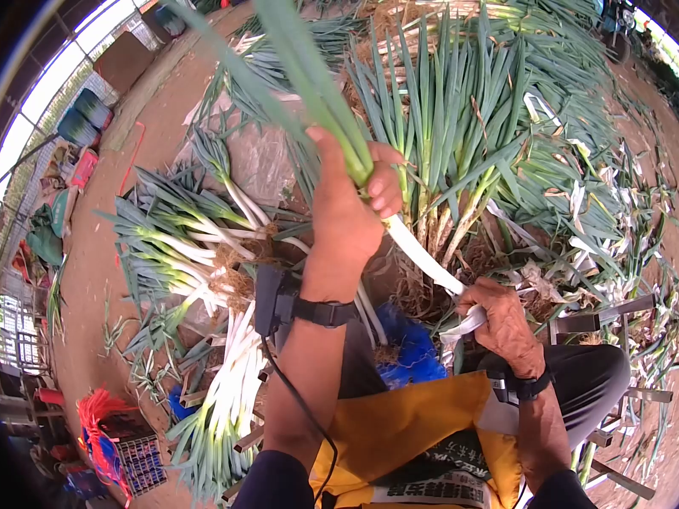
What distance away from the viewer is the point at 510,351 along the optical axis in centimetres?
27.0

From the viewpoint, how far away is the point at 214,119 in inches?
45.90

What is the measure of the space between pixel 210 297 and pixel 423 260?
735 millimetres

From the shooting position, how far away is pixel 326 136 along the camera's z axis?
211 millimetres

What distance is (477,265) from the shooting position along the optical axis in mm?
750

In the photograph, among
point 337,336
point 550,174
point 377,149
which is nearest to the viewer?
point 377,149

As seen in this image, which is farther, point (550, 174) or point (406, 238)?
point (550, 174)

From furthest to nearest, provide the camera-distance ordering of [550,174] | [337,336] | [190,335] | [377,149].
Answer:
1. [190,335]
2. [550,174]
3. [337,336]
4. [377,149]

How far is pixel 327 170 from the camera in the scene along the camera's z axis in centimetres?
21.6

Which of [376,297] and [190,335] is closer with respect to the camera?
[376,297]

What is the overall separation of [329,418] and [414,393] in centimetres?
15.5

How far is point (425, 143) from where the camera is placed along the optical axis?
0.686 m

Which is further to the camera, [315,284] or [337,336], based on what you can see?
[337,336]

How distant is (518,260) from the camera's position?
2.298 feet

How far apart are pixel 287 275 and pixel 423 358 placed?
0.530 m

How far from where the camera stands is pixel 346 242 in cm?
23.4

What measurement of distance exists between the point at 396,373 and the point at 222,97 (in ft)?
5.221

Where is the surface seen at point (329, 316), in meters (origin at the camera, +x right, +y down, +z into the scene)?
(-0.010, 0.059, 0.246)

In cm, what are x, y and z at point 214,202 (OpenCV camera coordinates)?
(-49.9, -20.5, 93.7)

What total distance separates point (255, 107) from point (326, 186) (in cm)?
118.4

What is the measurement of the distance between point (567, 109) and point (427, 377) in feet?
3.234

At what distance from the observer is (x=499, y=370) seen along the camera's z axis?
297mm

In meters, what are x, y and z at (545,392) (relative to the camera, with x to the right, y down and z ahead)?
(0.273, 0.190, 0.234)
